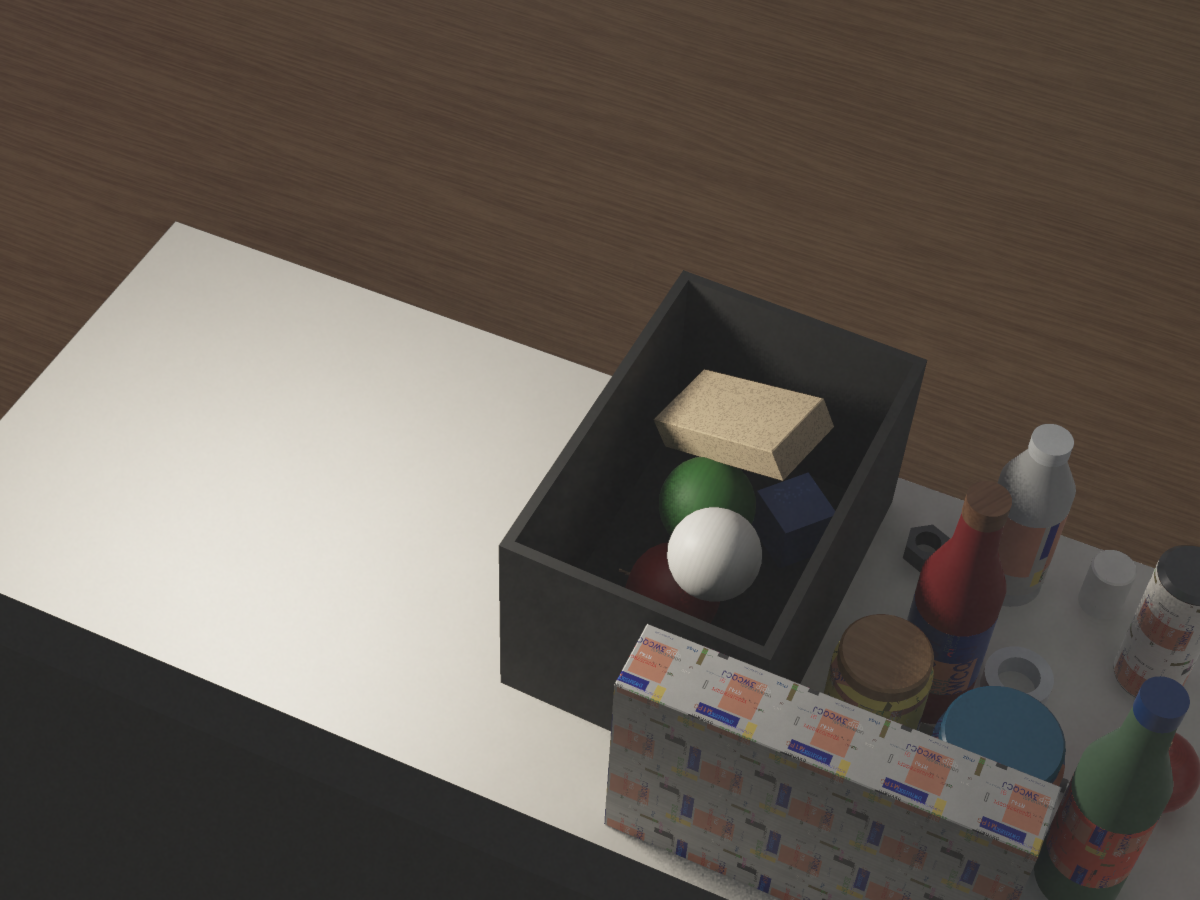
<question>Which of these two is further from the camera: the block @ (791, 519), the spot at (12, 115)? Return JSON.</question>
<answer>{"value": "spot at (12, 115)"}</answer>
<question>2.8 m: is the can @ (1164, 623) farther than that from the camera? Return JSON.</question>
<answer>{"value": false}</answer>
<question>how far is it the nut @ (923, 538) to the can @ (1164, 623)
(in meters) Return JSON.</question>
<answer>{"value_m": 0.22}</answer>
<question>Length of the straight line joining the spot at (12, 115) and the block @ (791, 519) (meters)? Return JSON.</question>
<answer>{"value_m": 2.22}</answer>
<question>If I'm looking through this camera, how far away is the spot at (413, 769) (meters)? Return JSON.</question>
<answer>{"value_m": 0.69}</answer>
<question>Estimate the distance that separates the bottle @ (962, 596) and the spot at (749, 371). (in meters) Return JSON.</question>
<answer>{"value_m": 0.29}</answer>
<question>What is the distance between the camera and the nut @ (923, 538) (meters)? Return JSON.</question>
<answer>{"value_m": 1.48}</answer>
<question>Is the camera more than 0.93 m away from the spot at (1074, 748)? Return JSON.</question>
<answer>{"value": true}</answer>
